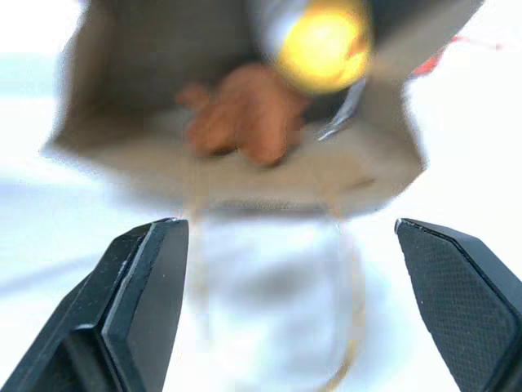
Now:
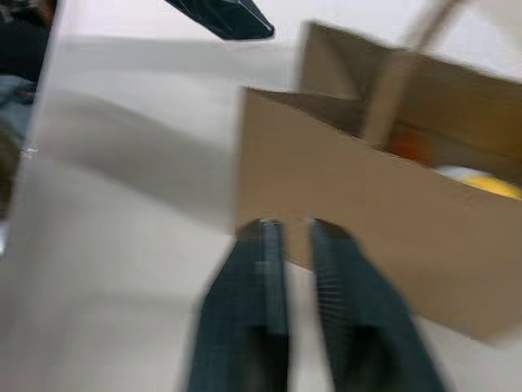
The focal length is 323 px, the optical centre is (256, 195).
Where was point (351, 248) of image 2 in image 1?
on the gripper
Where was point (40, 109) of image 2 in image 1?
out of view
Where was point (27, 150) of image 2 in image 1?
out of view
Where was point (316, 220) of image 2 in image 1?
on the gripper
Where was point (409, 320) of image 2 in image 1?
on the gripper
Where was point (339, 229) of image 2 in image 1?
on the gripper
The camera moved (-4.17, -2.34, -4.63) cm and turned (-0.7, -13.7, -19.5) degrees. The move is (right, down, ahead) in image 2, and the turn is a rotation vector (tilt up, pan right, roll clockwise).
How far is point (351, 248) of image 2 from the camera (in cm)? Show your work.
Same point in image 1: it moves with the camera, so can't triangulate
Depth: about 7.6 cm
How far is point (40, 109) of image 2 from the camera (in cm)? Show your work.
Same point in image 1: out of view, so can't triangulate
Depth: about 28.3 cm
